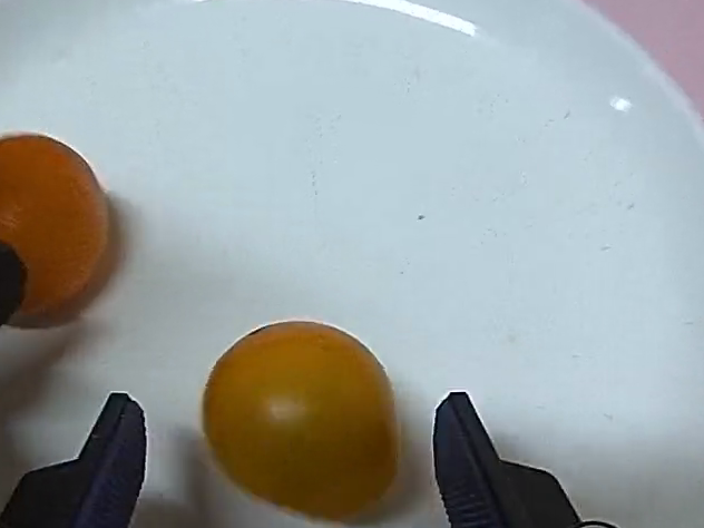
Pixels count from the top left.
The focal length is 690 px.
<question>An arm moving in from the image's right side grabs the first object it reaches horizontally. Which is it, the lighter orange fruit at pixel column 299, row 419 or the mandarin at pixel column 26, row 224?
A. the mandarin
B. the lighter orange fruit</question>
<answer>B.</answer>
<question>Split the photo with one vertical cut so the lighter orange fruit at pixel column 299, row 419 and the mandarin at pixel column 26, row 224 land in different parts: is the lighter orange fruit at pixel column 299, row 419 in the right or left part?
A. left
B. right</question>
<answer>B.</answer>
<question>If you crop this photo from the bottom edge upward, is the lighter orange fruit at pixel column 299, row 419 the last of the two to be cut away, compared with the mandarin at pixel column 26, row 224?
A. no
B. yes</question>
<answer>A.</answer>
